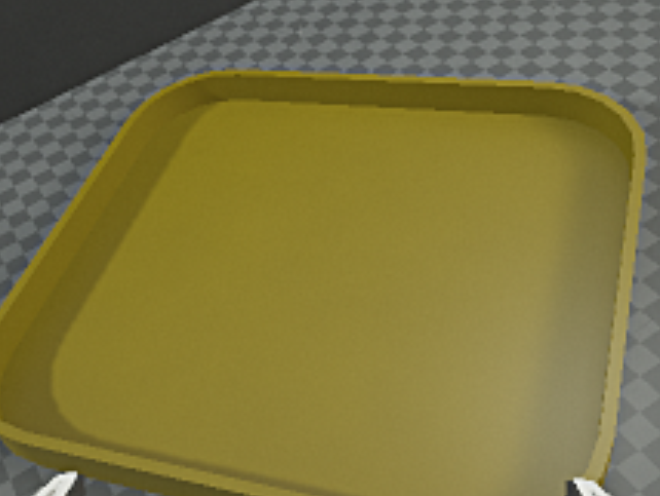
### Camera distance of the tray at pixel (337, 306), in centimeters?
41.4 cm

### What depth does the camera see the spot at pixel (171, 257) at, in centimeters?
45.8 cm

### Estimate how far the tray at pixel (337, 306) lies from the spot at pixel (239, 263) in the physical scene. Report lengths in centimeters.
6.6 cm

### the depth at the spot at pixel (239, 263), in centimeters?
44.6 cm

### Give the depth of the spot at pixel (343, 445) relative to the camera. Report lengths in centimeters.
35.9 cm

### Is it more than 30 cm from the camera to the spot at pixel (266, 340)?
yes

